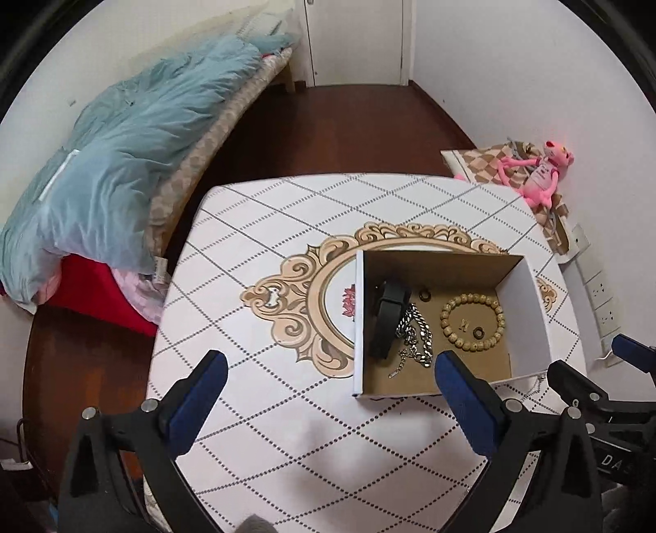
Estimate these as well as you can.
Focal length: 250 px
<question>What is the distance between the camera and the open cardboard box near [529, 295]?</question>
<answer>191 millimetres.</answer>
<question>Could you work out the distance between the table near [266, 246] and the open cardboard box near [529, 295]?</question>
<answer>308 millimetres.</answer>
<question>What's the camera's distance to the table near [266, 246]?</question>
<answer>313 millimetres.</answer>
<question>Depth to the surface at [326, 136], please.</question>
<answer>1261 millimetres.</answer>
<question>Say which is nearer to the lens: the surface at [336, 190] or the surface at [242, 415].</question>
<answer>The surface at [242, 415].</answer>
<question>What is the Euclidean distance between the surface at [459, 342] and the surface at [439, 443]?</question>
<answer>104 millimetres.</answer>
